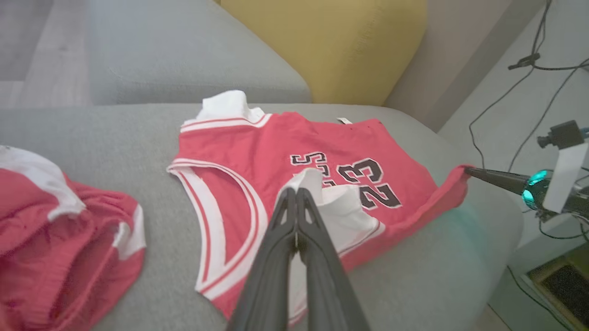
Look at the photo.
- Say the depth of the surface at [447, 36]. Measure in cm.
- 71.1 cm
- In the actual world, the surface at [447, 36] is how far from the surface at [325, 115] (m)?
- 0.579 m
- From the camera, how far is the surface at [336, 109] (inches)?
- 21.9 in
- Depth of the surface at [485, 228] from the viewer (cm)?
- 41.4 cm
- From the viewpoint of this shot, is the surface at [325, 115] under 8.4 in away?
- No
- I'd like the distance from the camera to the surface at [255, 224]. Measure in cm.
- 23.5 cm
